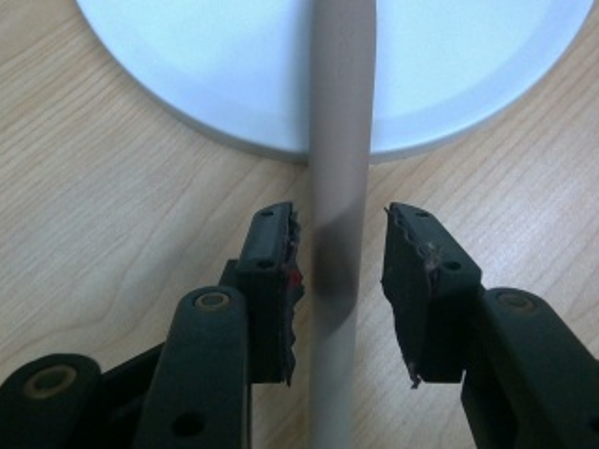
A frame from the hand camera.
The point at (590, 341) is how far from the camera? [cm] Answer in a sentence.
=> That's 14.5 centimetres.
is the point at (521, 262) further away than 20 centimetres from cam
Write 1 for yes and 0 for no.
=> 0
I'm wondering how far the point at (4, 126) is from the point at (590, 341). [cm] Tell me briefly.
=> About 23.0 centimetres, straight-line.
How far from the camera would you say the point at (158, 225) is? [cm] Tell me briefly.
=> Close to 14.9 centimetres.
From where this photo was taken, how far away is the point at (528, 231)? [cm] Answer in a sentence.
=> Its depth is about 14.9 centimetres.
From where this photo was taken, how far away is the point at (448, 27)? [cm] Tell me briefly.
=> 14.8 centimetres or so.
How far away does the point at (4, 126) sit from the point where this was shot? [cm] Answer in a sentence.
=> The depth is 15.2 centimetres.
